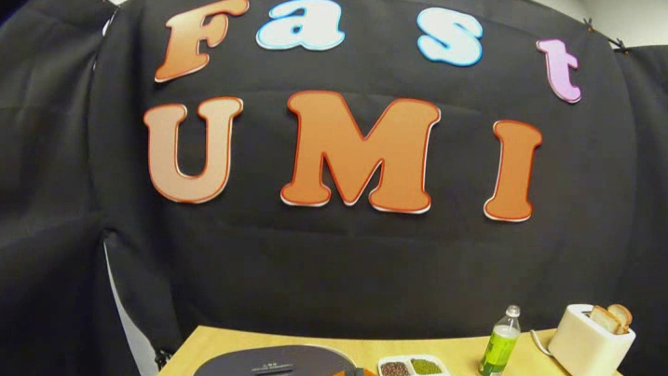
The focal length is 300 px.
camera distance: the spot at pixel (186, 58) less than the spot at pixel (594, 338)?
no

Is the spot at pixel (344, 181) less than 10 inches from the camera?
no

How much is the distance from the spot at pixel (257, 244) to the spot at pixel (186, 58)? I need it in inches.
approx. 26.7 inches

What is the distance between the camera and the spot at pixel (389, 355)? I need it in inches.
approx. 24.7 inches

